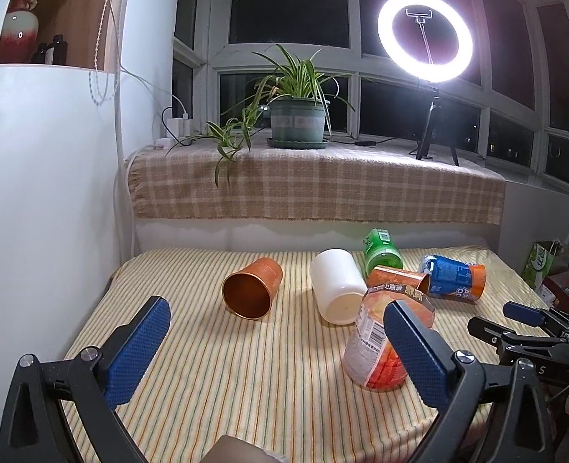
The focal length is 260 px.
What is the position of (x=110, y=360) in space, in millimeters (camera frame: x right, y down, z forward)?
(-54, 41, 60)

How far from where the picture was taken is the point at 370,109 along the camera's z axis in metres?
1.105

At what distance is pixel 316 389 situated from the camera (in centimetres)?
23.4

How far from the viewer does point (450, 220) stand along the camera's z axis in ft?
1.710

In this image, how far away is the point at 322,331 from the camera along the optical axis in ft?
1.042

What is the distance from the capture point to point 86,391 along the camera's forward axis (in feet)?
0.147

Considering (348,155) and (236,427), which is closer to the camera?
(236,427)

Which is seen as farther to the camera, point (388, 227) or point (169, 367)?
point (388, 227)

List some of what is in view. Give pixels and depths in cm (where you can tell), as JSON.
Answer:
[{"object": "white cup", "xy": [337, 285], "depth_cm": 31.0}, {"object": "white wall", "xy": [23, 214]}, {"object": "copper cup", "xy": [251, 287], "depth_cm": 37.5}, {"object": "window ledge", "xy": [316, 189]}, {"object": "ring light", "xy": [424, 40]}, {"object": "striped tablecloth", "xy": [257, 385], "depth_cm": 23.8}]

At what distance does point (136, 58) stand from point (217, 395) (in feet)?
2.158

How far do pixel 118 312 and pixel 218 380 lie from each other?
0.642 ft

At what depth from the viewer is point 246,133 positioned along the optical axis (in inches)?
15.87

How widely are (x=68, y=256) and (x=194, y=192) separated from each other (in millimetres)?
271

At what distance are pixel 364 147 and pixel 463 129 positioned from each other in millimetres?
1025

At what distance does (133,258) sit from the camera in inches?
18.25

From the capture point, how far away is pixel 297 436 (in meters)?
0.182

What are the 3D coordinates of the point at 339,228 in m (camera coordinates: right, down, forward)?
(0.114, -0.006, 0.525)

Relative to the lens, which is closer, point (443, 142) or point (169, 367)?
point (169, 367)
